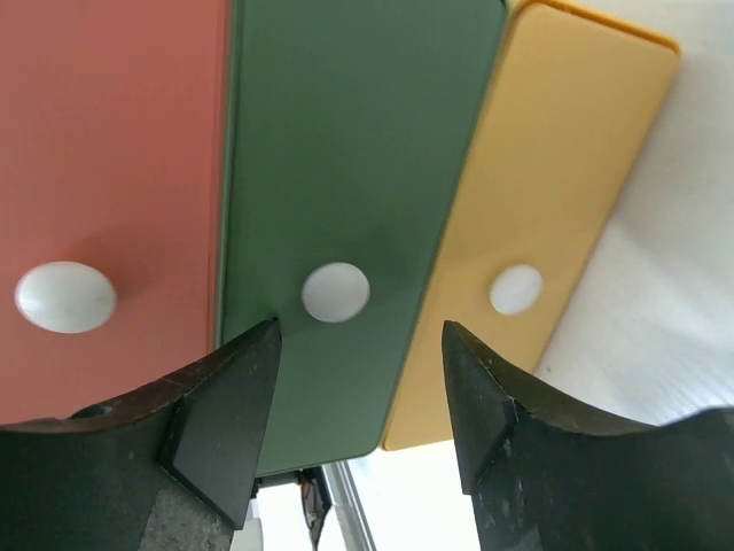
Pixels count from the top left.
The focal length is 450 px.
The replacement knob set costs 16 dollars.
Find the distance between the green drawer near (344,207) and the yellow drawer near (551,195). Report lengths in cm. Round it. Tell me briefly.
That's roughly 8 centimetres.
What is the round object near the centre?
It is a white knob on a green drawer front.
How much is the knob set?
The knob set costs 16 dollars.
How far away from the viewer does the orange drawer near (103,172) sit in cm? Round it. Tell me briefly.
11 centimetres from the camera.
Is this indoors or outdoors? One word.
Indoors
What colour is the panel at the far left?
Red
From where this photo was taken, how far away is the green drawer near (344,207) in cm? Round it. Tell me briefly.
It's about 13 centimetres away.
